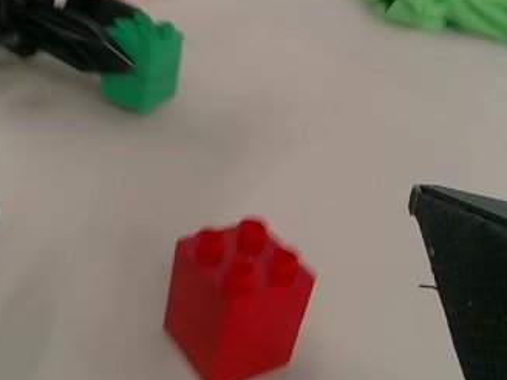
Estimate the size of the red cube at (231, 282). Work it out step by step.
Physical span ~ 4.8 cm
Edges: (210, 228), (266, 369)
Apparent span = sqrt((266 - 210)**2 + (369 - 228)**2) = 152 px
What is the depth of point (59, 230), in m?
0.246
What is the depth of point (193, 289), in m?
0.183
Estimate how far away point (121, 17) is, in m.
0.343
